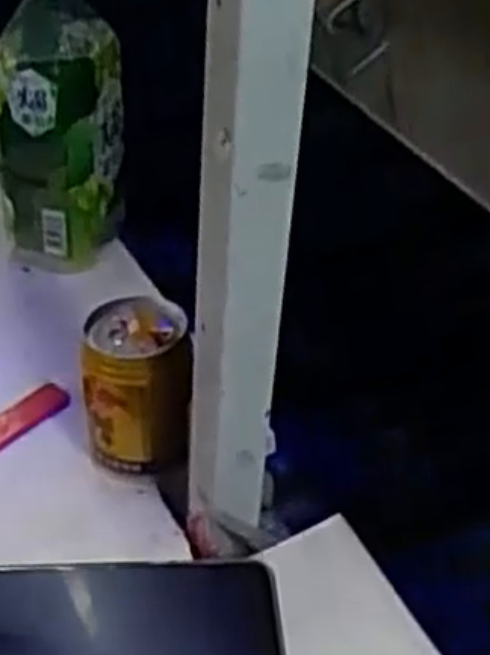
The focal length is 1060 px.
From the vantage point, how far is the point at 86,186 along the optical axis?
753mm

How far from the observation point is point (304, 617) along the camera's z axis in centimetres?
55.4

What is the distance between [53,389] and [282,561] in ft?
0.65

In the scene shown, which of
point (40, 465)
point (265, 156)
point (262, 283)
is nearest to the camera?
point (265, 156)

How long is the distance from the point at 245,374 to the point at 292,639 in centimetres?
14.4

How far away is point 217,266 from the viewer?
0.49 m

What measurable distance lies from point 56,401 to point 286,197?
286mm

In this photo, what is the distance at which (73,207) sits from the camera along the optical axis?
759mm

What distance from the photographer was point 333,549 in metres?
0.58

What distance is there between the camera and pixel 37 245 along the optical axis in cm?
77.7

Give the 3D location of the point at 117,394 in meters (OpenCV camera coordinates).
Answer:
(-0.071, 0.037, 0.589)

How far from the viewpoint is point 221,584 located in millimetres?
558

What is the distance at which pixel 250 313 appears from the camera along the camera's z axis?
1.615 ft

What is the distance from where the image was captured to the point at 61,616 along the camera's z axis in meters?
0.54

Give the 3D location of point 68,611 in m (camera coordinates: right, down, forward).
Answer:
(-0.092, 0.150, 0.543)

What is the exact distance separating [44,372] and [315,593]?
0.24 m

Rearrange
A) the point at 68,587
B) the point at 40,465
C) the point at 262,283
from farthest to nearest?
the point at 40,465
the point at 68,587
the point at 262,283

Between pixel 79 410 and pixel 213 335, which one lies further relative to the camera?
pixel 79 410

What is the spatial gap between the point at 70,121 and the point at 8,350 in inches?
6.33

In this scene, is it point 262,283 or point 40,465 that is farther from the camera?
point 40,465

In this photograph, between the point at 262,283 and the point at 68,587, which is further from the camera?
the point at 68,587

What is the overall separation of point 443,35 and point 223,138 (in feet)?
0.34

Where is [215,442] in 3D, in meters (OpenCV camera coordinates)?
(-0.015, 0.059, 0.540)
